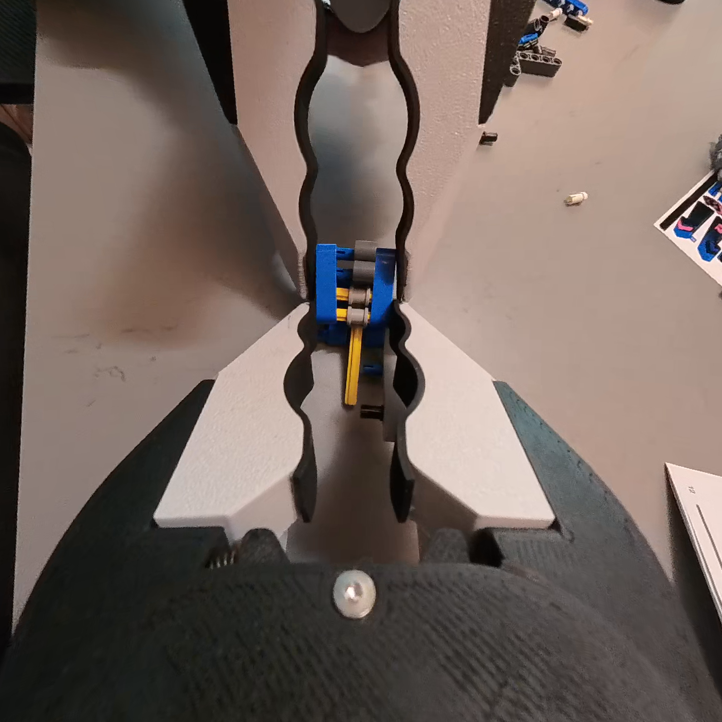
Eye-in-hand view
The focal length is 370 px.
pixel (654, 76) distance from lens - 26cm
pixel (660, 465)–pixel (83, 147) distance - 31cm
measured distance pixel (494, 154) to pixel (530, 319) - 11cm
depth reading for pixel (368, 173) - 19cm
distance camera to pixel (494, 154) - 21cm
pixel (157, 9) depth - 20cm
